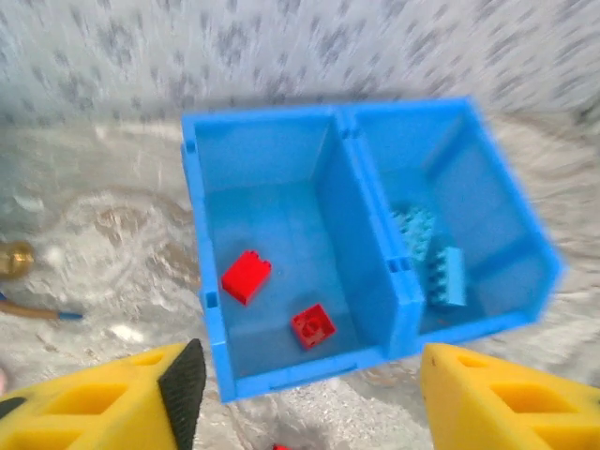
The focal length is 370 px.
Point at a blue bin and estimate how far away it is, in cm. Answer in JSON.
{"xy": [301, 187], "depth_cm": 44.0}
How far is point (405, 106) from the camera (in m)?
0.378
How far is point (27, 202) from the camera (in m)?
0.383
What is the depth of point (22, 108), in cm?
42.0
